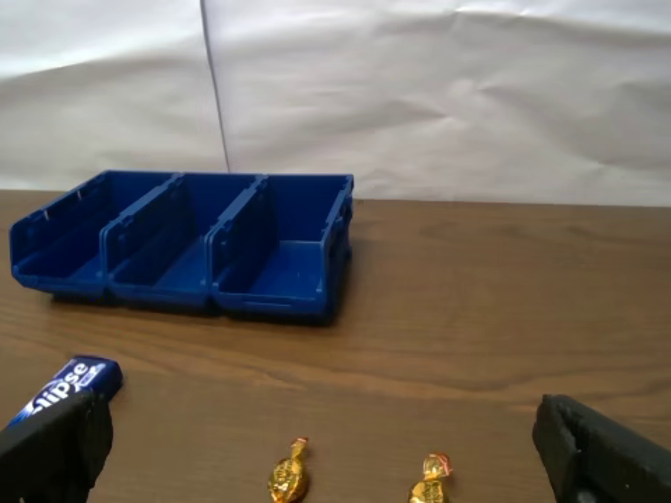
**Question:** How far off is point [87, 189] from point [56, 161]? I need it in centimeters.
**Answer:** roughly 24.9 cm

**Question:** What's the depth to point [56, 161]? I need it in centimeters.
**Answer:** roughly 67.3 cm

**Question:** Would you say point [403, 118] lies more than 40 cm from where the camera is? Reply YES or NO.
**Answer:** YES

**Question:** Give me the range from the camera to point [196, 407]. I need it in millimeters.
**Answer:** roughly 321 mm

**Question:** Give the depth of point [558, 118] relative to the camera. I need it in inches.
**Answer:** roughly 20.5 in

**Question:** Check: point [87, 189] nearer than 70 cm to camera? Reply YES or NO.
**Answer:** YES

